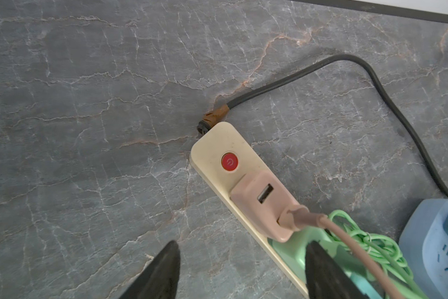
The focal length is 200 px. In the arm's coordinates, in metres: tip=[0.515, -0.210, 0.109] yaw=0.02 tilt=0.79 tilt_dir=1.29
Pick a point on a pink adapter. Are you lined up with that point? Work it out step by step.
Pink adapter: pixel (263, 203)
Where the gripper would land if it went straight down: (212, 221)
Gap right in the image ≈ 0.019 m
Gap up in the image ≈ 0.017 m
Image right, in the arm's axes = (cos(yaw), sin(yaw)) = (cos(0.02), sin(0.02)) = (1.000, 0.020)
Image up, in the arm's axes = (-sin(yaw), cos(yaw)) = (-0.020, 1.000)
Move = gap right × image right + gap up × image up = 0.019 × (1.000, 0.020) + 0.017 × (-0.020, 1.000) = (0.019, 0.017) m
Target = tip + move = (0.515, -0.210) + (0.019, 0.017) = (0.534, -0.193) m
Length of the move = √(0.019² + 0.017²) = 0.025 m
Lined up (within 0.02 m)? 0.025 ≥ 0.02, so no
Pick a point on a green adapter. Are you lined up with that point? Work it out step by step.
Green adapter: pixel (294, 248)
Where the gripper would land if it went straight down: (212, 221)
Gap right in the image ≈ 0.039 m
Gap up in the image ≈ -0.008 m
Image right, in the arm's axes = (cos(yaw), sin(yaw)) = (cos(0.02), sin(0.02)) = (1.000, 0.020)
Image up, in the arm's axes = (-sin(yaw), cos(yaw)) = (-0.020, 1.000)
Move = gap right × image right + gap up × image up = 0.039 × (1.000, 0.020) + (-0.008) × (-0.020, 1.000) = (0.039, -0.007) m
Target = tip + move = (0.515, -0.210) + (0.039, -0.007) = (0.554, -0.217) m
Length of the move = √(0.039² + (-0.007)²) = 0.040 m
Lined up (within 0.02 m)? 0.040 ≥ 0.02, so no
